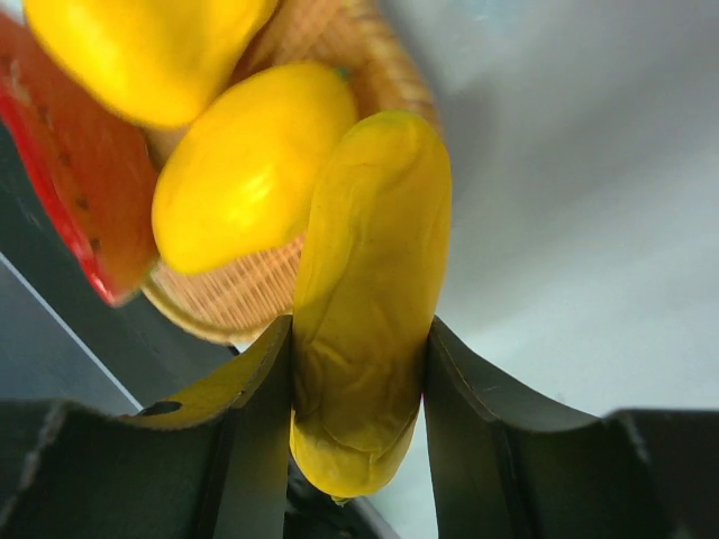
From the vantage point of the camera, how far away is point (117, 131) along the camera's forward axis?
219mm

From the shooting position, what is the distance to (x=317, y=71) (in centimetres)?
16.3

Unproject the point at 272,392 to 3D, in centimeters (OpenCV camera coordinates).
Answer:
(-2.0, 2.8, 10.0)

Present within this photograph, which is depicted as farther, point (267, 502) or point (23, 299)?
point (23, 299)

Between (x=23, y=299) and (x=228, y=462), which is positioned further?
(x=23, y=299)

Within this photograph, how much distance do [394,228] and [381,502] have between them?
283 mm

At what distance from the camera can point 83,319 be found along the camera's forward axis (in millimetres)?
338

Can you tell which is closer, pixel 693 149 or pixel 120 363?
pixel 693 149

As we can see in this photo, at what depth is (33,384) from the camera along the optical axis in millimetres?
406

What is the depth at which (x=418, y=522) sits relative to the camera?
0.322 m

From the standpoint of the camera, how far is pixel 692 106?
16.5 cm

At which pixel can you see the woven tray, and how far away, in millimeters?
[237,301], 257 millimeters

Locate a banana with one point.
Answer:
(365,292)

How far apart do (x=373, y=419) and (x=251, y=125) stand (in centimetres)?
11.4

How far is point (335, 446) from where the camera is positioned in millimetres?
118

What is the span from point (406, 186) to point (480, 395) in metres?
0.057

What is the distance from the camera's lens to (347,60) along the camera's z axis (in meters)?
0.183

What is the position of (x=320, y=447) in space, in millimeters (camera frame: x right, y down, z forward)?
(-10, 49, 120)

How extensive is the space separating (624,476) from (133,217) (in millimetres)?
217
